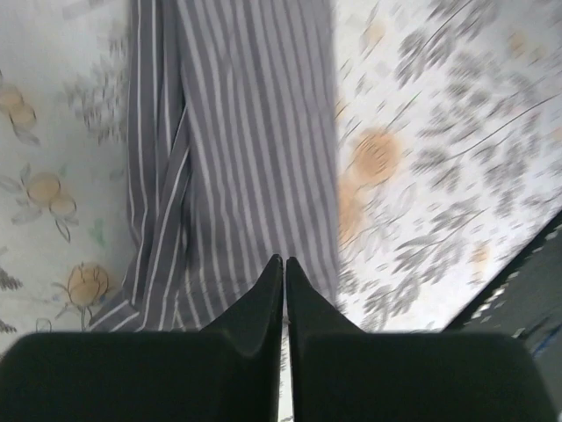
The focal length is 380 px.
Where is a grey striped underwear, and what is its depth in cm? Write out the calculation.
Pixel: (231, 129)
Edge pixels: (128, 165), (335, 165)
Apparent span = 335 - 128 = 207 px
Actual span: about 9.8 cm
Distance from the camera = focal length * actual span / apparent span = 380 * 9.8 / 207 = 18.0 cm
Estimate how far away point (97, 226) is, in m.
0.163
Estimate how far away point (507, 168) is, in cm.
23.8
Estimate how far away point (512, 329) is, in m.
0.253
